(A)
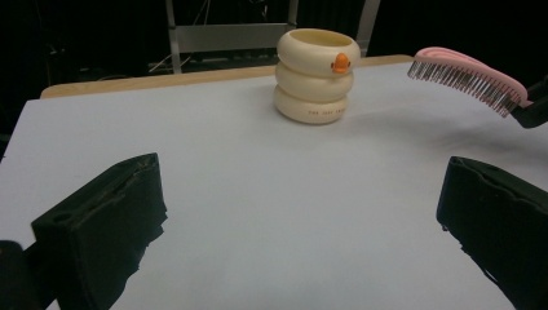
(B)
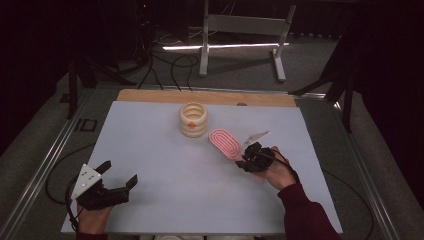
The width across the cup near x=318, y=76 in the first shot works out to 9.6 centimeters.
